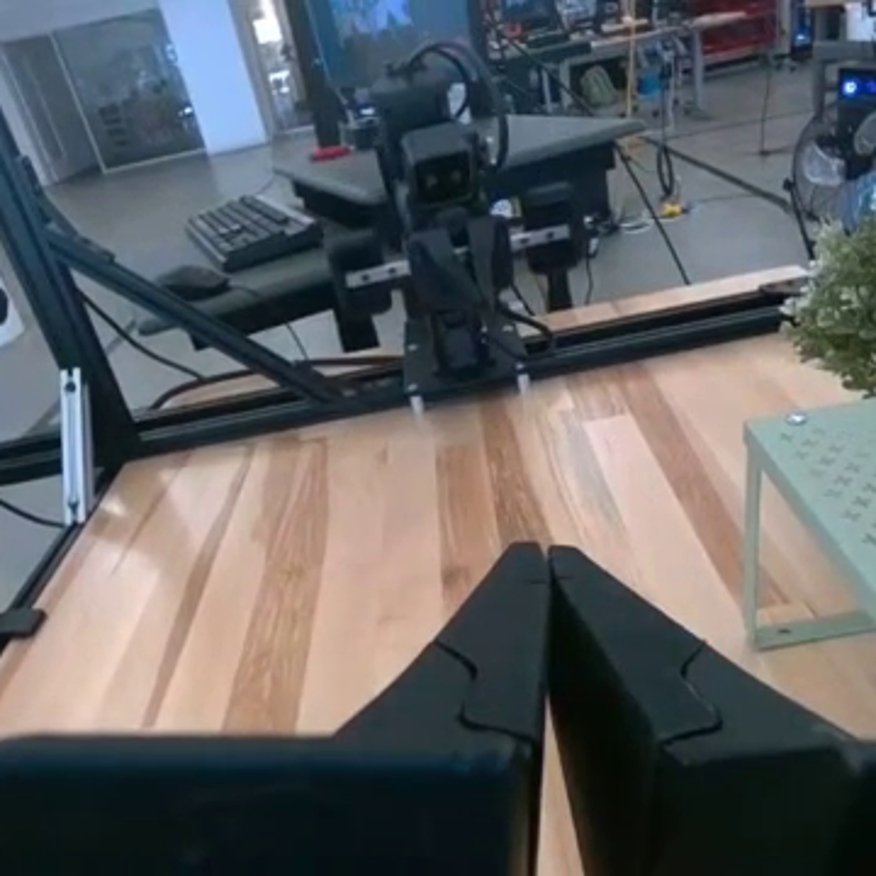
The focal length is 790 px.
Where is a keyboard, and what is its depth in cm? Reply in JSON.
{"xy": [249, 232], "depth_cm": 114.8}
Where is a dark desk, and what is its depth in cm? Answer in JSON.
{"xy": [580, 142], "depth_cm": 112.4}
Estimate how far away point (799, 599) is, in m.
0.452
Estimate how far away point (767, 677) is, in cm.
41.0
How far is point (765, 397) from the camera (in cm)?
66.4
